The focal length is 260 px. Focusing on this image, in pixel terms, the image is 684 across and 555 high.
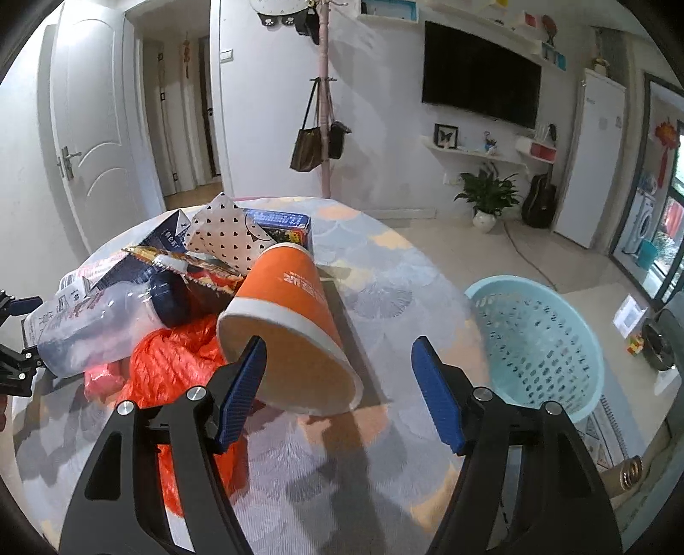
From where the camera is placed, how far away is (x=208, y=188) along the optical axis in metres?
2.647

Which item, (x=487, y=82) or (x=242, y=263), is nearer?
(x=242, y=263)

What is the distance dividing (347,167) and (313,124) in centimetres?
41.4

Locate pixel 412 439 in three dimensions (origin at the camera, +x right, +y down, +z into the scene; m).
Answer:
(0.042, 0.097, 0.132)

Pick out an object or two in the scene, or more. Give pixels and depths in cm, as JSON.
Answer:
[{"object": "light-blue basket", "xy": [543, 342], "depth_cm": 36.8}, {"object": "tipped orange paper cup", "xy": [287, 325], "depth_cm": 10.5}]

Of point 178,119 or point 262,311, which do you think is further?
point 178,119

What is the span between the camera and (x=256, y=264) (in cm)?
16.5

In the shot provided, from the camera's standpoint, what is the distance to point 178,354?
0.129 meters

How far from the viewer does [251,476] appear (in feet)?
0.374

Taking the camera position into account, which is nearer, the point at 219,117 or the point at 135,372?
the point at 135,372

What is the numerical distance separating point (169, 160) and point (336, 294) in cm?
328.4

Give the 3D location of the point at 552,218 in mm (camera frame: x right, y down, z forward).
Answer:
(2073, -580, 1920)

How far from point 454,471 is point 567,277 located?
6.767 feet

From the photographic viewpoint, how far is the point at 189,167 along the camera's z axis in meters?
2.562

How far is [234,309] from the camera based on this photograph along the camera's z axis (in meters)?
0.105

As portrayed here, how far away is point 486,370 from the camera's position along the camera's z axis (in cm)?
16.7

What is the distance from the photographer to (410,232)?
177.6 cm

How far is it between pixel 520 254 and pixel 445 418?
6.588 feet
